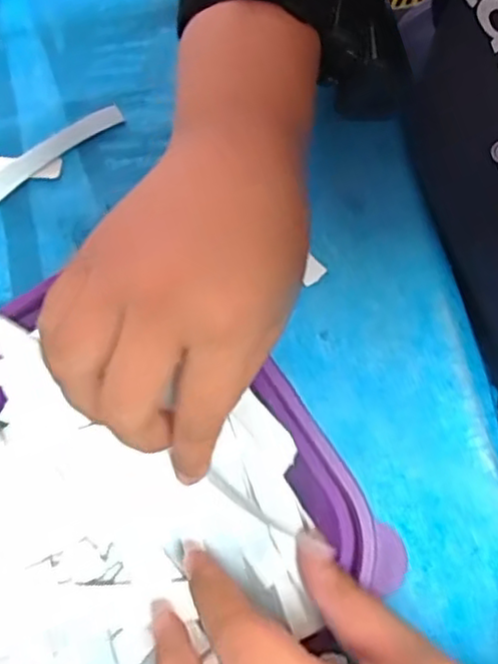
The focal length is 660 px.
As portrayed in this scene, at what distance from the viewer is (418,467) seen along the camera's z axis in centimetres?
31.9

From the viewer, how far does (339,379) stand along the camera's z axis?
1.063ft

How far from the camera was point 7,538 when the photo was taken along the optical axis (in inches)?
11.93

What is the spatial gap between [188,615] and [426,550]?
10.5 centimetres

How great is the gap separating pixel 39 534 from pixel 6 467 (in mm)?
31

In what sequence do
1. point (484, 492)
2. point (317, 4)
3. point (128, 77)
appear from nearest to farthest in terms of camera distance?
point (317, 4)
point (484, 492)
point (128, 77)

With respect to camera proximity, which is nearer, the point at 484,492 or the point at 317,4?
the point at 317,4

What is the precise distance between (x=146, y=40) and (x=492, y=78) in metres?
0.199

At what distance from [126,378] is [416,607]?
0.568 ft

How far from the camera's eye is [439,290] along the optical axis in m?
0.331

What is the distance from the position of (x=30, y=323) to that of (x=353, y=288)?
0.151 meters

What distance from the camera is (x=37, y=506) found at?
1.015 ft

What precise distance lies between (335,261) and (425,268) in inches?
1.83

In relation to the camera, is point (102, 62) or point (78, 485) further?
point (102, 62)

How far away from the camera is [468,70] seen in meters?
0.280

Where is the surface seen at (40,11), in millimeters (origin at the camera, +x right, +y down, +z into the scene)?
(-121, -187, 368)

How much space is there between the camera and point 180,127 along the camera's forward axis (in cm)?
25.3

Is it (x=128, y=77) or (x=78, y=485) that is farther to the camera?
(x=128, y=77)

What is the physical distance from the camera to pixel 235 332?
0.216 meters

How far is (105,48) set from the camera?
36.1 centimetres

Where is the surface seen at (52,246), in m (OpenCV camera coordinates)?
(-0.100, -0.047, 0.351)

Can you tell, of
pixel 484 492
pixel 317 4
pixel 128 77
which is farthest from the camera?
pixel 128 77

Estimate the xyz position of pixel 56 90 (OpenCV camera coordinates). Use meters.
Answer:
(-0.105, -0.134, 0.355)
